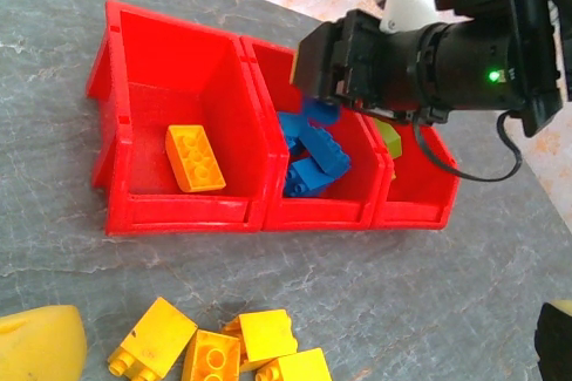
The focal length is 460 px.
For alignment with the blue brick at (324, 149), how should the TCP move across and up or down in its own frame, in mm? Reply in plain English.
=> The sideways and vertical offset from the gripper's axis to the blue brick at (324, 149) is 16mm right and 115mm down.
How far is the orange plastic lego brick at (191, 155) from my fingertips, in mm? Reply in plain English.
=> The Euclidean distance from the gripper fingertips to the orange plastic lego brick at (191, 155) is 308mm.
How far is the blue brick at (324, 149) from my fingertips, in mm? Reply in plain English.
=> The Euclidean distance from the gripper fingertips to the blue brick at (324, 149) is 352mm.
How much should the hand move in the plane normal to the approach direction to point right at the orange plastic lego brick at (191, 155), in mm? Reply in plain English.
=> Aligning the claw with the orange plastic lego brick at (191, 155) in gripper coordinates takes 97mm left and 95mm down.
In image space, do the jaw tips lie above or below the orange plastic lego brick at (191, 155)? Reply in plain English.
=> The jaw tips appear below the orange plastic lego brick at (191, 155) in the 2D image.
